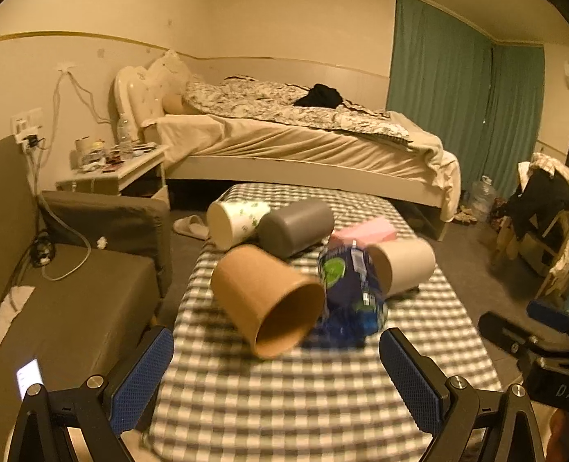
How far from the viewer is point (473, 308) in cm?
99.3

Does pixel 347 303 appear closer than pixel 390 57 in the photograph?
Yes

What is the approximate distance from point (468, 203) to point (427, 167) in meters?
1.41

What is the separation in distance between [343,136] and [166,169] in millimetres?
979

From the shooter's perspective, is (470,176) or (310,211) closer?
(310,211)

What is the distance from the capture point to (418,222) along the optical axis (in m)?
1.65

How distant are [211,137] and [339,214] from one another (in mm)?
1020

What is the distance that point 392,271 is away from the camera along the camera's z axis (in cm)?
27.3

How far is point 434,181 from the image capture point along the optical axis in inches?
51.81

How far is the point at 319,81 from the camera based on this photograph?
7.773ft

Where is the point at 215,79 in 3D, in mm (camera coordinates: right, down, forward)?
(-731, -1697, 2343)

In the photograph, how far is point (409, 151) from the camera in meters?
1.26

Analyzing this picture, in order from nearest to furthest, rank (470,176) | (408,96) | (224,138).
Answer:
(224,138)
(408,96)
(470,176)

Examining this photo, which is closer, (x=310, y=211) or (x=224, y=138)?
(x=310, y=211)

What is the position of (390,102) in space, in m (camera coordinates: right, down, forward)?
(1.214, -1.514, 2.454)

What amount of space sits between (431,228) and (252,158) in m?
1.33

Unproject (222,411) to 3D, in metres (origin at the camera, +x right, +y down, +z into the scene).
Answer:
(-0.052, 0.151, 0.168)

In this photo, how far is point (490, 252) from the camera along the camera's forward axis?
154.0 cm

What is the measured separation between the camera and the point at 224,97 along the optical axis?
4.751 feet

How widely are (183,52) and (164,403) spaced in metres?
2.61

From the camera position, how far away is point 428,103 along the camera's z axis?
2409mm

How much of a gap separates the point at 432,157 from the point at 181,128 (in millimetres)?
1409

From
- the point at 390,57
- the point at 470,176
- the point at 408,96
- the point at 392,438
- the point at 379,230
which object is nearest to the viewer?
the point at 392,438
